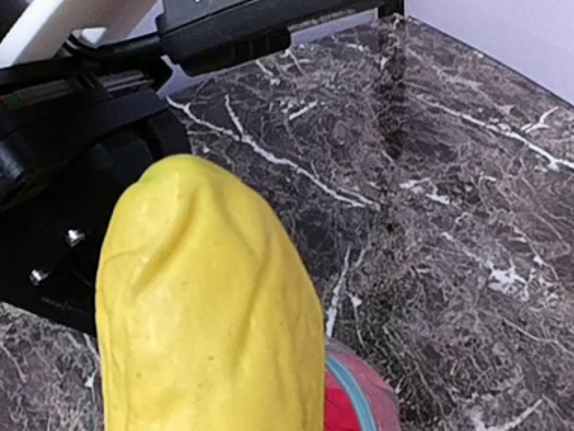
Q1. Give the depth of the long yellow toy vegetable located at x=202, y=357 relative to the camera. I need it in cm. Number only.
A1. 7.4

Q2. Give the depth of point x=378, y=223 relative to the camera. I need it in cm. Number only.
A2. 39.7

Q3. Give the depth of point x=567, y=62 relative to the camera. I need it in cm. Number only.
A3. 52.3

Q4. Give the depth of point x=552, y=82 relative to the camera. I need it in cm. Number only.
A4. 55.2

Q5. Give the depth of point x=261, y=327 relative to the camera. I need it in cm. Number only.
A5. 7.9

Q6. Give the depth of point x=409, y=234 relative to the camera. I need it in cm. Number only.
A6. 38.7

